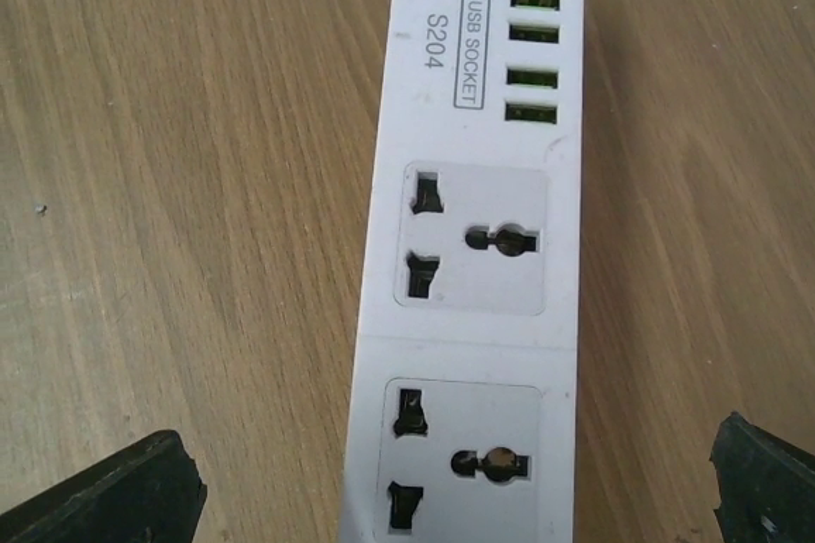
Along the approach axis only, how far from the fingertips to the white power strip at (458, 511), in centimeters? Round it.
Roughly 1 centimeter.
